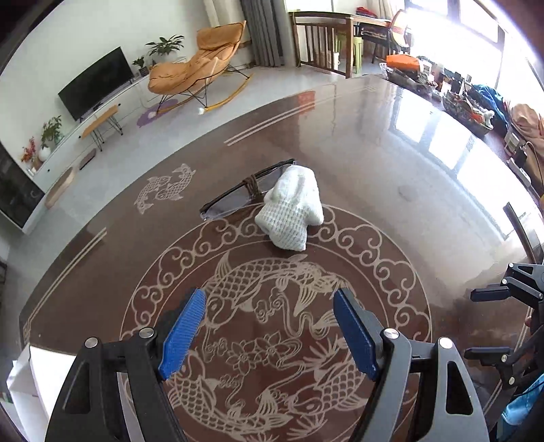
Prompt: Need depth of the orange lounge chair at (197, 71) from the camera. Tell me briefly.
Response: Estimated at 102.9 centimeters.

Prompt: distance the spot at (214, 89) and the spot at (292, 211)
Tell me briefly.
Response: ~205.9 centimeters

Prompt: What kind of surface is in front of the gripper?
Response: A shiny dark brown tabletop with a floral pattern

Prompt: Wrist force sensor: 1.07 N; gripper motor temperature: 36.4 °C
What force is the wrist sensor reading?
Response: 1.07 N

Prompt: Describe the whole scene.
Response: A gripper with two blue fingertips is held over a glossy brown table decorated with a floral pattern. A crumpled light grey item and a long dark object lie close together on the table, and part of another black gripper shows at the right edge. Behind the table is a room with an orange lounge chair, a dark screen and some plants.

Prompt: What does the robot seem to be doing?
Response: Reaching for items on a table

